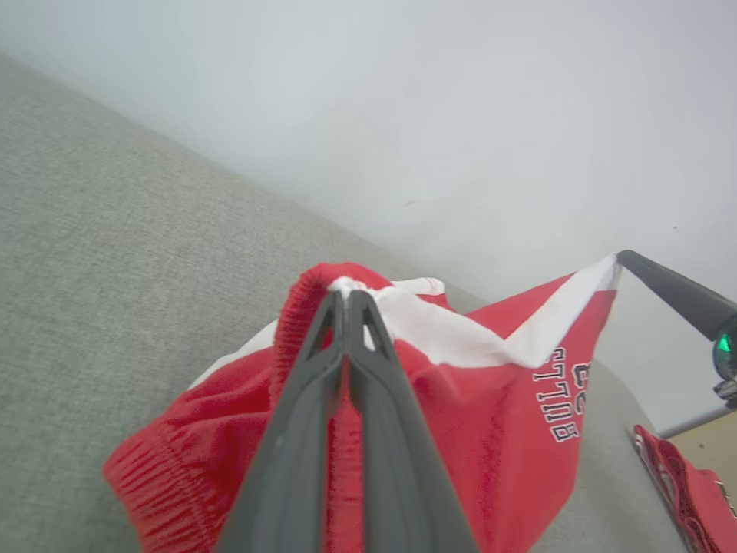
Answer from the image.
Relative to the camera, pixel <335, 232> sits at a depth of 0.334 m.
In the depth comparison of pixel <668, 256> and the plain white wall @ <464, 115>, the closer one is the plain white wall @ <464, 115>.
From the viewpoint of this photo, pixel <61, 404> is 0.121 m away.
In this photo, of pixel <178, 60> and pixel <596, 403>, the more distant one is pixel <596, 403>.
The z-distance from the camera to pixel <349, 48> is 0.382 m.
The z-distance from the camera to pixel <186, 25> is 0.351 m.
